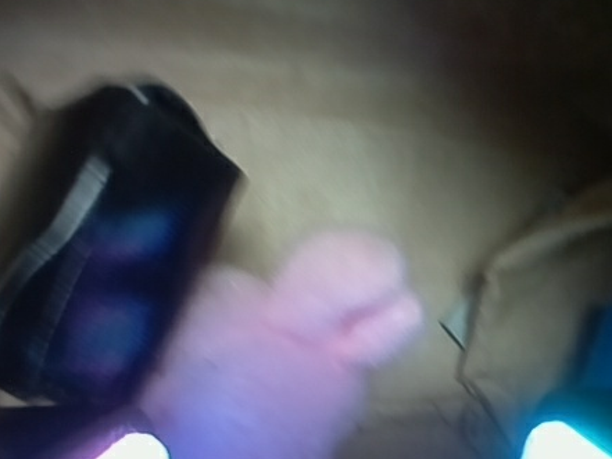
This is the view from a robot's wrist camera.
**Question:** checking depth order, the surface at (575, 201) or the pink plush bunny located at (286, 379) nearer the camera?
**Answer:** the pink plush bunny located at (286, 379)

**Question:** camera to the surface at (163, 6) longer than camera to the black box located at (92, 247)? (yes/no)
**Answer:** yes

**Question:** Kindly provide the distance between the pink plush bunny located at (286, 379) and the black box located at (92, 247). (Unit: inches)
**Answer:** 1.4 inches

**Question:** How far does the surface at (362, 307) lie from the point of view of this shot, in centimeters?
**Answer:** 7.7 centimeters

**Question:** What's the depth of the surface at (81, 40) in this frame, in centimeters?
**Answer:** 10.3 centimeters

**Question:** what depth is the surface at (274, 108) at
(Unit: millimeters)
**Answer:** 106 millimeters

